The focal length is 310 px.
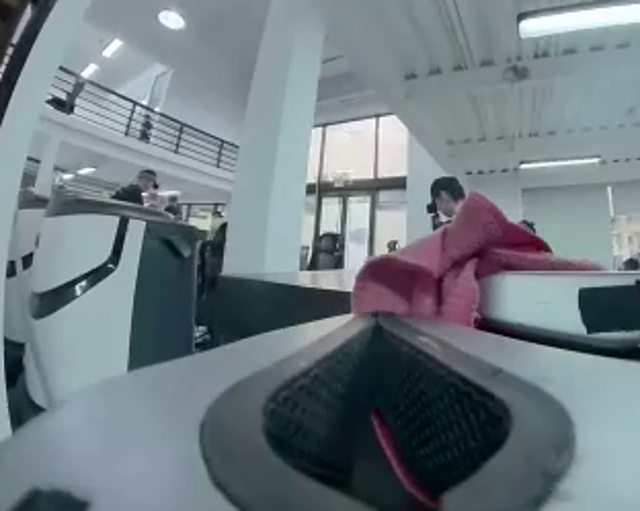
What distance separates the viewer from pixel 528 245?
0.141 meters

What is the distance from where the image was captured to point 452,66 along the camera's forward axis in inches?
87.68

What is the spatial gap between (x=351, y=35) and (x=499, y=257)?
211.7cm

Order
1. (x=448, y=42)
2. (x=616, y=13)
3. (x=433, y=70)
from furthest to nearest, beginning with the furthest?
(x=433, y=70), (x=448, y=42), (x=616, y=13)

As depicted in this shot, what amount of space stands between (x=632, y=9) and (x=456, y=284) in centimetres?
216.0

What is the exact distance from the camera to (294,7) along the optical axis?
1.223 meters

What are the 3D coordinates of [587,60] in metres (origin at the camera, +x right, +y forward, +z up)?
(2.198, 1.621, 1.477)

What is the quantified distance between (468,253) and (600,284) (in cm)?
6.0

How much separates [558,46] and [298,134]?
2.308m

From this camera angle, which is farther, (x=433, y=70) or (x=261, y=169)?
(x=433, y=70)

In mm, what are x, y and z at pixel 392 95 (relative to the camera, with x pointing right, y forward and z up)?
(640, 2477, 1426)

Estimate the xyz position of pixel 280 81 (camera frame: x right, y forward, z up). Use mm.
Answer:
(-199, 1231, 755)

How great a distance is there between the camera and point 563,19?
106.5cm

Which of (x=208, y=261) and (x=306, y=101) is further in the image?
(x=208, y=261)

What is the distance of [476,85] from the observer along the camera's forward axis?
2178 mm

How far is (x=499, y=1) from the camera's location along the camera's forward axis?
1.363 m

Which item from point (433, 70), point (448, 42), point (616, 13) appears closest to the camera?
point (616, 13)

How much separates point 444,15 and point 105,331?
2.649 m

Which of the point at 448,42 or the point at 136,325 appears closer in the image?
the point at 136,325

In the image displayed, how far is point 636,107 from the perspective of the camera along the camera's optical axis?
7.190 ft

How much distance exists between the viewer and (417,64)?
2.301 metres

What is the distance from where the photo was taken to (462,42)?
186.4 centimetres

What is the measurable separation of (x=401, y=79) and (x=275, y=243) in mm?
2146
